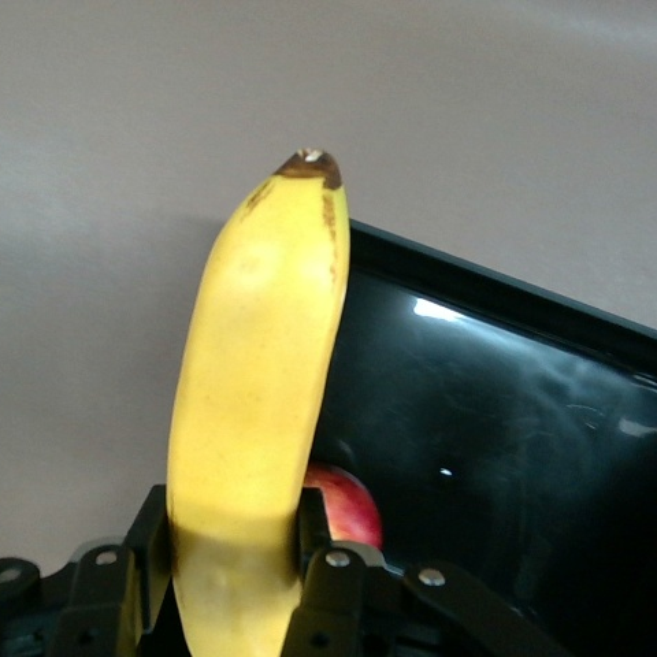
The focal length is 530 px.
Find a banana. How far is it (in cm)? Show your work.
Location: (258, 371)
Edges: (176, 391), (319, 412)
Apparent size = sqrt((319 - 176)**2 + (412 - 391)**2) = 145 px
True size ~ 3.7 cm
Distance from the camera = focal length * true size / apparent size = 530 * 3.7 / 145 = 13.5 cm
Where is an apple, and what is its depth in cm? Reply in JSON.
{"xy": [346, 505], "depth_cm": 29.1}
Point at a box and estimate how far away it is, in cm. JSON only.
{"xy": [511, 293], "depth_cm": 26.0}
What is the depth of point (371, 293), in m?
0.34
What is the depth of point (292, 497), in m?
0.14
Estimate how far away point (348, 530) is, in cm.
28.7
